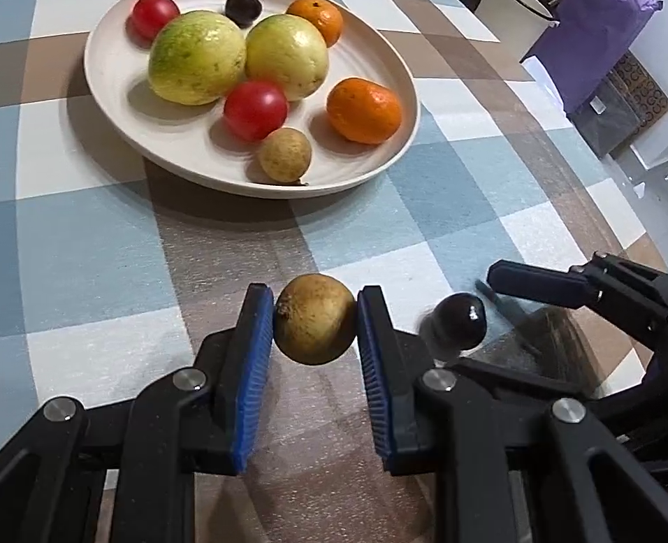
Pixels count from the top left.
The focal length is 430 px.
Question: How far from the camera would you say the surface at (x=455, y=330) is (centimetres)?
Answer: The depth is 18.6 cm.

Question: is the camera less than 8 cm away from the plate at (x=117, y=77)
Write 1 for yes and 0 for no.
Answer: 0

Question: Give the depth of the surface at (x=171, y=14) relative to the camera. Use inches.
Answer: Looks like 8.1 in.

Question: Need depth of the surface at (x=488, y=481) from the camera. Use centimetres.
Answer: Estimated at 6.1 cm.

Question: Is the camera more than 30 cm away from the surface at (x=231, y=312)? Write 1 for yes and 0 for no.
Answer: 0

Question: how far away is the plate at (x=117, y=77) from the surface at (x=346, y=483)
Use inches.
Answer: Close to 8.9 in.

